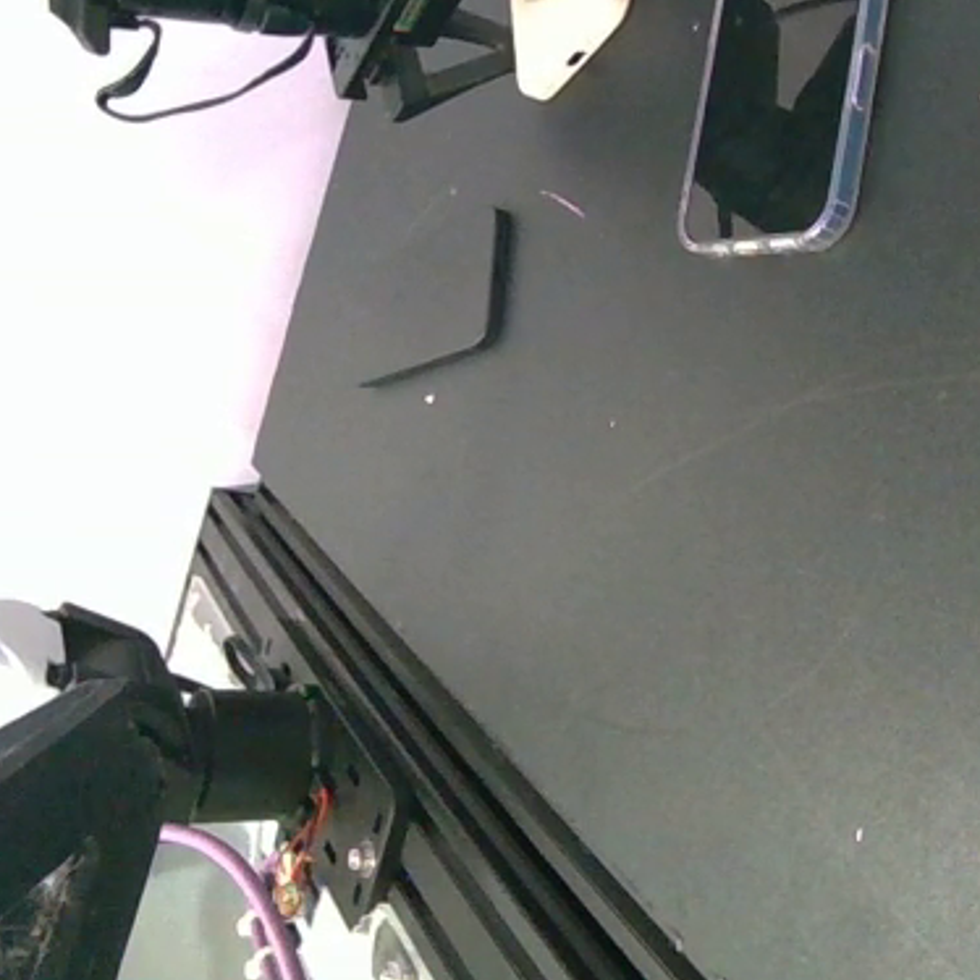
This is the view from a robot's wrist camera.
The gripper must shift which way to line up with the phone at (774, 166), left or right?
right
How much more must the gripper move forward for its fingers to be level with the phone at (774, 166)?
261 millimetres
